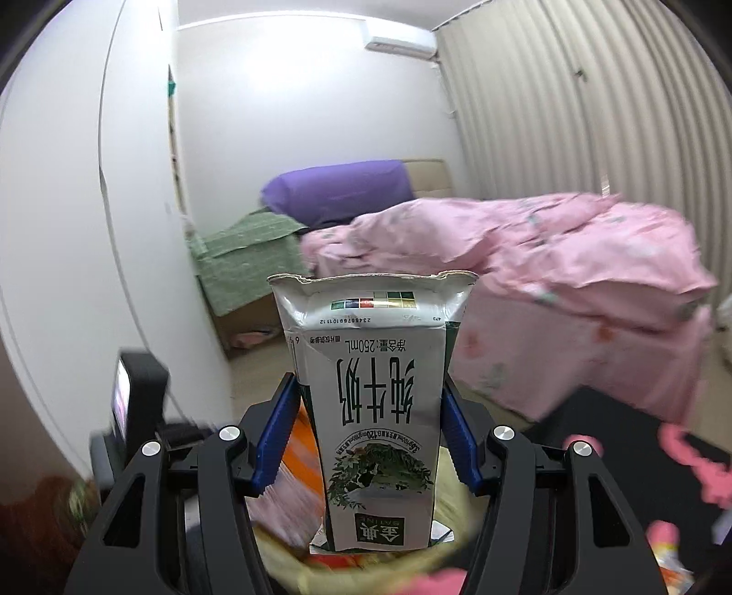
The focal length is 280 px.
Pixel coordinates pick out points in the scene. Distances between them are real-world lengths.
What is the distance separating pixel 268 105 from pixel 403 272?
185.5cm

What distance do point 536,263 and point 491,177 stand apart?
230.7 centimetres

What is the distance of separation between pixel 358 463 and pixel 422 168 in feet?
8.18

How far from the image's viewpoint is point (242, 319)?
1.84 m

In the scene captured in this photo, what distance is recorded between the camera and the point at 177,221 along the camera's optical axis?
1138 millimetres

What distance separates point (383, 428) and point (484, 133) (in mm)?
2829

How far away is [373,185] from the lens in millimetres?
1969

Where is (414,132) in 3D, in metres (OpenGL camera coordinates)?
(0.439, 1.583, -2.190)

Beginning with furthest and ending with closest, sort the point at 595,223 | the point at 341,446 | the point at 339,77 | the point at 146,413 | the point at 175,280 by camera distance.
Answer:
the point at 339,77 → the point at 175,280 → the point at 595,223 → the point at 146,413 → the point at 341,446

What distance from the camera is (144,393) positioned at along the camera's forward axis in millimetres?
134

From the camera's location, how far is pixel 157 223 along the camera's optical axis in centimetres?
77.5

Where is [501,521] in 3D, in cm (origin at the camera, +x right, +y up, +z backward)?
(3.0, -4.8, -4.5)

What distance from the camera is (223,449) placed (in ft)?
0.22

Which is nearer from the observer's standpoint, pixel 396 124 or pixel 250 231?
pixel 250 231

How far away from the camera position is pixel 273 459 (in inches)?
3.08

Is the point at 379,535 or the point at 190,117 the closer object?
the point at 379,535

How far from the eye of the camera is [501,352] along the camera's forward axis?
1.751 feet
